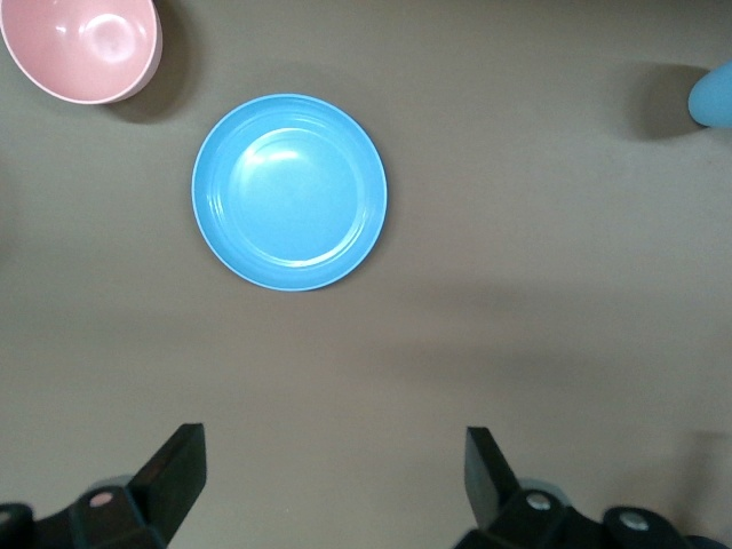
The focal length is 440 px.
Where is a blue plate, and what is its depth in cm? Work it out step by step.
Location: (288, 190)
Edges: (289, 94), (289, 291)
Span in pixels = 291 − 94 = 197 px
Real span ≈ 20.1 cm
Depth = focal length × real span / span in pixels = 440 × 20.1 / 197 = 44.9 cm
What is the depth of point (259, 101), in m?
0.439
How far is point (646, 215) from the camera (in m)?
0.489
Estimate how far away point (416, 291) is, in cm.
49.9
